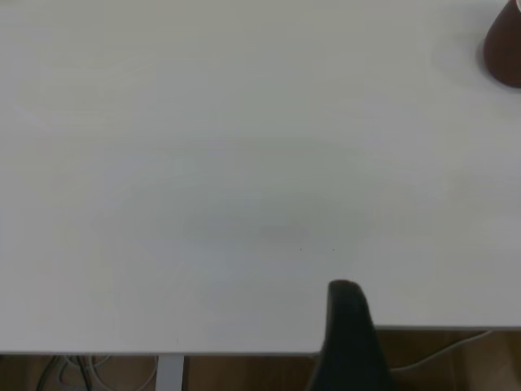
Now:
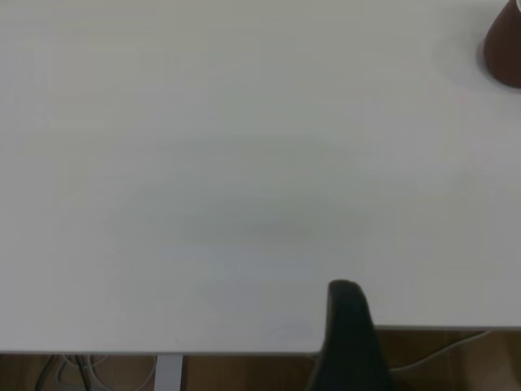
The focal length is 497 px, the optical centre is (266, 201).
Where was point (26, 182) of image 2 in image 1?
[27, 183]
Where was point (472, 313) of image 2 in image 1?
[472, 313]
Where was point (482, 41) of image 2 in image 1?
[482, 41]
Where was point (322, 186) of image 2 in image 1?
[322, 187]
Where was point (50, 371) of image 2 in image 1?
[52, 371]
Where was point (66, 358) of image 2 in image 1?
[67, 358]
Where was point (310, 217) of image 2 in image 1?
[310, 218]
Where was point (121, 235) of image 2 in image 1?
[121, 235]
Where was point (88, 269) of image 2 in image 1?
[88, 269]
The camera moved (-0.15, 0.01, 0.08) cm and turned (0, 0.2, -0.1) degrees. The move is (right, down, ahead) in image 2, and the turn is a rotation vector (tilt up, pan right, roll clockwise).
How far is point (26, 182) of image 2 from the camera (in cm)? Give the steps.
Same point in image 1: (27, 183)
Lens distortion: small
Without the rotation = (27, 183) rotated by (0, -0.2, 0.1) degrees = (25, 183)
Parallax in x = 25 - 26 = -1 px, too small to triangulate
Depth by eye ≈ 51.5 cm
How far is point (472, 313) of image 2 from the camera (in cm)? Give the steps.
Same point in image 1: (472, 313)
Lens distortion: small
Without the rotation = (472, 313) rotated by (0, -0.2, 0.1) degrees = (470, 313)
Parallax in x = 470 - 472 = -2 px, too small to triangulate
Depth by eye ≈ 46.1 cm
